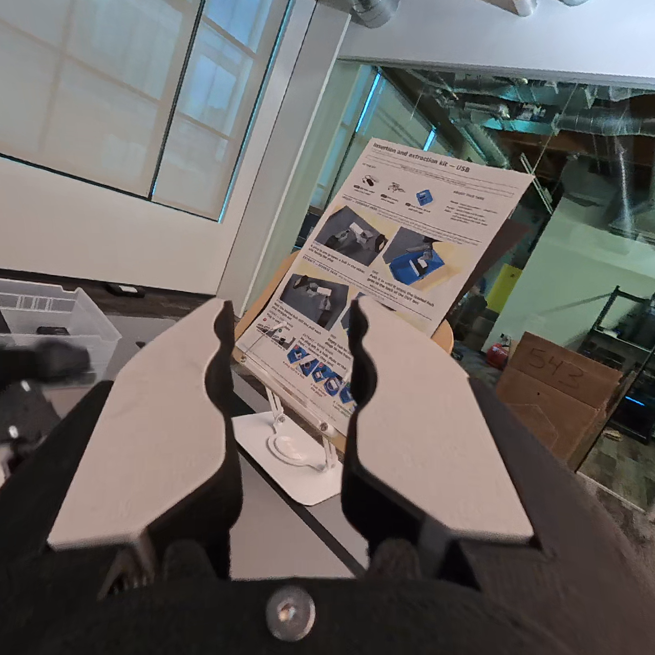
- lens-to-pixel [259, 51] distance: 11.0 ft.
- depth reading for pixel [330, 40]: 11.0 ft.
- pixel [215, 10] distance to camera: 9.7 ft.
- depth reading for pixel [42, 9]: 7.3 ft.
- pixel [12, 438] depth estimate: 1.0 ft.
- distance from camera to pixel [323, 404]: 2.0 ft.
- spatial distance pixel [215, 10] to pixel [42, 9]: 3.9 ft.
